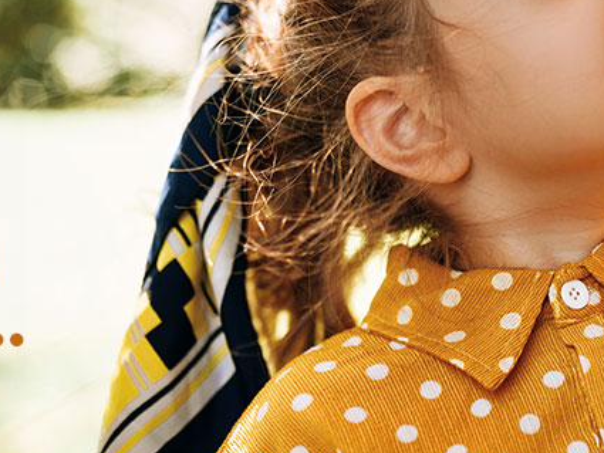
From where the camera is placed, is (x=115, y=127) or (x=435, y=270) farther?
(x=115, y=127)

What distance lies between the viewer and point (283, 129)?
1.85 meters

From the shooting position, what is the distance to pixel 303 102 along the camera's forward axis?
6.01 ft

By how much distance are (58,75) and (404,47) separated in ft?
43.3

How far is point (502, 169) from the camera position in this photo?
1.69m

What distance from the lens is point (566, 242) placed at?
169 cm

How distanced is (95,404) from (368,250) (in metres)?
3.67

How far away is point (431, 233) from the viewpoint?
1.81 metres

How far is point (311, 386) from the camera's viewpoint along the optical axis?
1.59 metres

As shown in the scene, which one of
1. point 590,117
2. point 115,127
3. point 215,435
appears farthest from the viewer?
point 115,127

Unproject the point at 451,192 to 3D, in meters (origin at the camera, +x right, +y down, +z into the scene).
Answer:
(0.20, -0.05, 1.75)

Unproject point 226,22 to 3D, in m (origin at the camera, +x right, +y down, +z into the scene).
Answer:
(-0.11, -0.30, 1.92)

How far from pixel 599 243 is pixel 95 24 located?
1374 cm

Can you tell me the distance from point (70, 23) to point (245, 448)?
1378 cm

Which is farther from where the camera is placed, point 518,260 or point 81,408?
point 81,408

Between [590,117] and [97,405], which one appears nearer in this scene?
[590,117]

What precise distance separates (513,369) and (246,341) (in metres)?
0.44

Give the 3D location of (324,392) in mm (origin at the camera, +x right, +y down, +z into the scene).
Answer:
(26, 194, 1582)

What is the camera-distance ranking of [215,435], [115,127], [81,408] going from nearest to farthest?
[215,435] < [81,408] < [115,127]

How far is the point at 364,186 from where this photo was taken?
185cm

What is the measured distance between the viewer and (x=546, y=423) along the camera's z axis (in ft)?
5.08

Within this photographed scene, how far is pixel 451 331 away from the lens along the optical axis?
5.31 ft

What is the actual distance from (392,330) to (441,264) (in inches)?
5.8
